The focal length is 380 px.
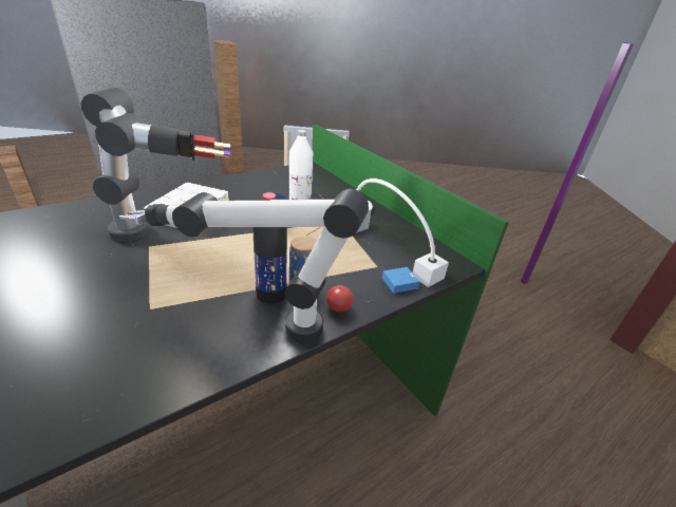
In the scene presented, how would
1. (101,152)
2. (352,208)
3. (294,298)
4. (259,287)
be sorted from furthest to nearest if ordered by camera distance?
(101,152) > (259,287) > (294,298) > (352,208)

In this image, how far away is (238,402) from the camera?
172.5cm

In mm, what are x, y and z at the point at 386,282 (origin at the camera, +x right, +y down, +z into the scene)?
(149, 90, 1188)

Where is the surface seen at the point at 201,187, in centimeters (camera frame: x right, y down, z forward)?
(-54.7, -26.4, 153.0)

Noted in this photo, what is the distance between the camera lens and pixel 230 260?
1227 millimetres

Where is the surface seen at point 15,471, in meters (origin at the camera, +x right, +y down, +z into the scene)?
(-0.559, 0.378, 0.662)

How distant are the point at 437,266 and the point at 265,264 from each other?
0.524 metres

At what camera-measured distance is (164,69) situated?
7.322ft

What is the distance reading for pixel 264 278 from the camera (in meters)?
1.022

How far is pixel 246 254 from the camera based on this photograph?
1263 millimetres

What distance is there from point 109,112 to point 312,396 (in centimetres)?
138.2

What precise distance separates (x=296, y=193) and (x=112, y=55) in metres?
1.458

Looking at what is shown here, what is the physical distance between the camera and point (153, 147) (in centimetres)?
104.0

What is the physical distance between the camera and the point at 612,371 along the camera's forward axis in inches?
81.02

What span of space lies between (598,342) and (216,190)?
2265 millimetres

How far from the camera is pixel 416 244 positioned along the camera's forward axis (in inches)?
55.11

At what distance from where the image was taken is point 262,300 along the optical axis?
42.08 inches

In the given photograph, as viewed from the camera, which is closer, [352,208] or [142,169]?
[352,208]

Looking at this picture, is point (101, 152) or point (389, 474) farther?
point (389, 474)

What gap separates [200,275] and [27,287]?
0.448m

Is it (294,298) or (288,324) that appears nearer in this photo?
(294,298)

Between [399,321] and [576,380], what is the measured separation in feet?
3.387

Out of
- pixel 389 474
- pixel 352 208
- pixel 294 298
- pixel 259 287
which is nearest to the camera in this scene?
pixel 352 208
